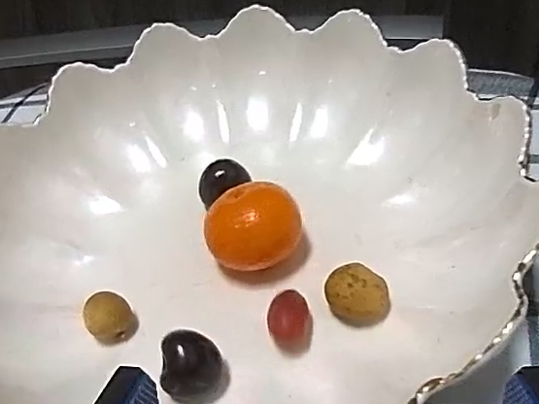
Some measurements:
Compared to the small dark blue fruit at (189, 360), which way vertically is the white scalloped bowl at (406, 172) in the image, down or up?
Up

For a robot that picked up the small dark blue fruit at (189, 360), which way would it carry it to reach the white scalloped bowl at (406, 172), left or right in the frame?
Right

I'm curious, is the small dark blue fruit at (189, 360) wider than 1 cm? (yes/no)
Yes

